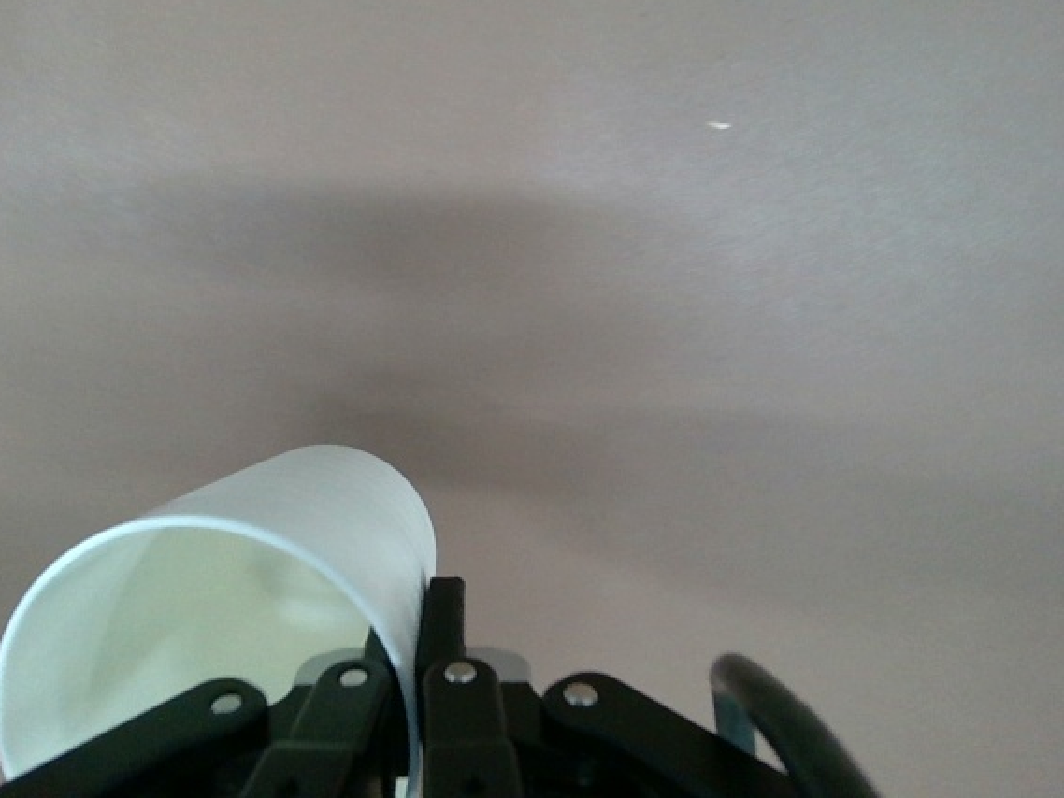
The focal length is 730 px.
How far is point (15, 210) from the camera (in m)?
0.31
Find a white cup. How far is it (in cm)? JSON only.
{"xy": [268, 569], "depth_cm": 20.5}
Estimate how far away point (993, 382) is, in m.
0.25
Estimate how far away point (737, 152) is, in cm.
25.3
